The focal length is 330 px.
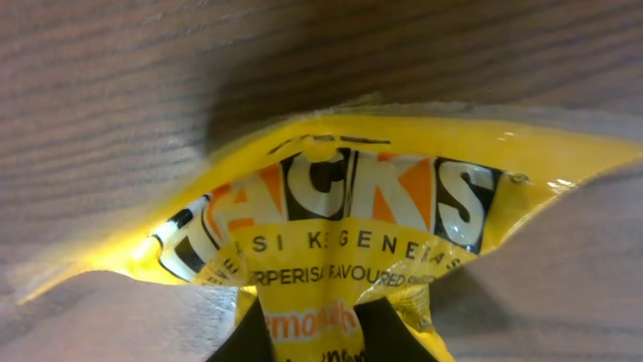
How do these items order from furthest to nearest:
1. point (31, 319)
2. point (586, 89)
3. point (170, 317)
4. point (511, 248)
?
point (31, 319)
point (511, 248)
point (586, 89)
point (170, 317)

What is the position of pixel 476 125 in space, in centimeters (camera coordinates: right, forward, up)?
(4.8, 9.8, 1.6)

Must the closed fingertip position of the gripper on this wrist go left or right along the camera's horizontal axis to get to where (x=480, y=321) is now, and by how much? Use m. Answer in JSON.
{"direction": "right", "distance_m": 0.033}

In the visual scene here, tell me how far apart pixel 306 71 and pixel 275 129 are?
20mm

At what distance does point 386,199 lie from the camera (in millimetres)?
77

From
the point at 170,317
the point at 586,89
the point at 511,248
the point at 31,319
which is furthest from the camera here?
the point at 31,319

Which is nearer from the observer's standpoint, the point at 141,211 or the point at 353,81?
the point at 353,81

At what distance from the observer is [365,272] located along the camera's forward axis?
73mm

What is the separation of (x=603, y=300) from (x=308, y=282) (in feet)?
0.39

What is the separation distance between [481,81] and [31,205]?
6.22 inches

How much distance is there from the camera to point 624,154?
9.9cm

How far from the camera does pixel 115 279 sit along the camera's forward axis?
128 mm

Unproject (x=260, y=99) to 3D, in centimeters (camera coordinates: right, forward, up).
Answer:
(-1.7, 9.9, 2.4)

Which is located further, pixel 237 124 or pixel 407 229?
pixel 237 124

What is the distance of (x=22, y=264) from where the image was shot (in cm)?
12.8

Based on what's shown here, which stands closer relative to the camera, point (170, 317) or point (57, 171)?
point (170, 317)

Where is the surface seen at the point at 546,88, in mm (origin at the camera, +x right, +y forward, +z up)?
(66, 93, 26)

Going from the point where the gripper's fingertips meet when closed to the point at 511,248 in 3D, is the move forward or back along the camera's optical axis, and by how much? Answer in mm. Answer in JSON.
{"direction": "forward", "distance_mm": 19}

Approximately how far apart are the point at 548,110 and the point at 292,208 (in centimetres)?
8.1

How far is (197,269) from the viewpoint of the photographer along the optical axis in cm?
8.4

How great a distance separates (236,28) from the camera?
0.09 m

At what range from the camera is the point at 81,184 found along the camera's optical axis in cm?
11.3

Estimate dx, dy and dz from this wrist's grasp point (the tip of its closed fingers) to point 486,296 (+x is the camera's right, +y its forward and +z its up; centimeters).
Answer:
(6.3, 2.7, -0.9)

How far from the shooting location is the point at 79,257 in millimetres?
125

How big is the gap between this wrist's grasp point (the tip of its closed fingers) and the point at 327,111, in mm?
56

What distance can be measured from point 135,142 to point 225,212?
2.01 inches

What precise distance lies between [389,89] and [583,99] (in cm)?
5.6
